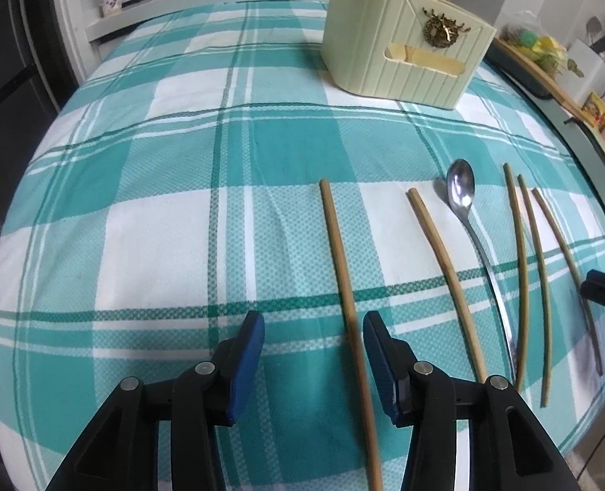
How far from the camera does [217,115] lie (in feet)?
0.652

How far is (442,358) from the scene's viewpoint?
12.6 cm

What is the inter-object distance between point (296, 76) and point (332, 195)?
16.6cm

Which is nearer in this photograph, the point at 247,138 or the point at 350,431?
the point at 350,431

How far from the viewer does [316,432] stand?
0.347 ft

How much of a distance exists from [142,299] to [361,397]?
0.130 m

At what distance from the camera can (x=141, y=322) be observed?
12.2 centimetres

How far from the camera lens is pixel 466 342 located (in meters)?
0.131

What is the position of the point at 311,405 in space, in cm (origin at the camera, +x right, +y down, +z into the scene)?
(0.4, 7.9, 11.2)

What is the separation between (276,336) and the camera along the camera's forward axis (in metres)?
0.127

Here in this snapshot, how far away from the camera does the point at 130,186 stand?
16.0 cm

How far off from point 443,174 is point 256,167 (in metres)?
0.149

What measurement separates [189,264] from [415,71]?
0.858ft

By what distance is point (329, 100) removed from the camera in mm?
222

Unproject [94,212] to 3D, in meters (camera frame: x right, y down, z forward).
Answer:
(-0.154, -0.025, 0.148)

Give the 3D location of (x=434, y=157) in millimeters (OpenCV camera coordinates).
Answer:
(113, -77, 199)

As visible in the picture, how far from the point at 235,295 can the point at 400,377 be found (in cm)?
9.1

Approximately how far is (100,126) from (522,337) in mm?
415

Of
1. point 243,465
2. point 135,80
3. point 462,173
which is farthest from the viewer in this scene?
point 135,80

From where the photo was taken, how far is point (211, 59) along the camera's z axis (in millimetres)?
253

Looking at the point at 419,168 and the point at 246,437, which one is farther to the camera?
the point at 419,168

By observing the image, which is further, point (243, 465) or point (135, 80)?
point (135, 80)

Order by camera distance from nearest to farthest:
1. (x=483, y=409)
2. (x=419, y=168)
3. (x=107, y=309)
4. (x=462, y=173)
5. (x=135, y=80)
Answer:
(x=483, y=409) → (x=107, y=309) → (x=462, y=173) → (x=419, y=168) → (x=135, y=80)
